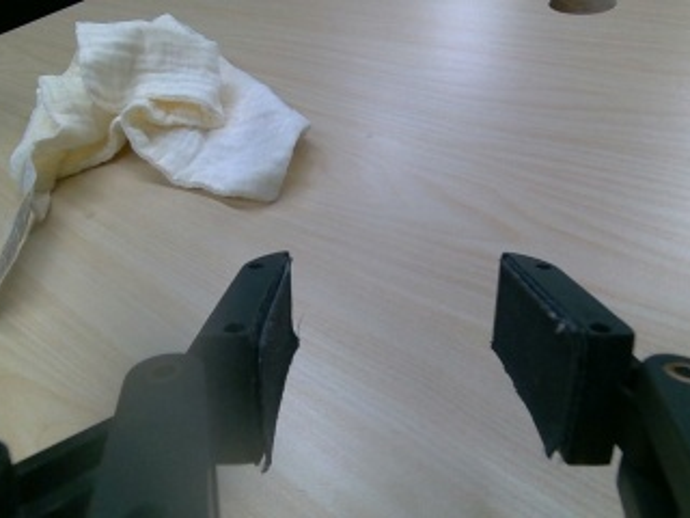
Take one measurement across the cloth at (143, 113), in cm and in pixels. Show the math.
True size ~ 15.7 cm
Endpoints: (29, 123), (282, 102)
Size in pixels = sqrt((282 - 29)**2 + (123 - 102)**2) = 254 px
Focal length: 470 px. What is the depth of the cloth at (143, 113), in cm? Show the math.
Distance = focal length * true size / size in pixels = 470 * 15.7 / 254 = 29.1 cm
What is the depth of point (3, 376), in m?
0.185
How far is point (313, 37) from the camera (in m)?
0.389
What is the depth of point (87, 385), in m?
0.176
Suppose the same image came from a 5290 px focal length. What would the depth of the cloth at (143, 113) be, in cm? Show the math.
Distance = focal length * true size / size in pixels = 5290 * 15.7 / 254 = 327.0 cm
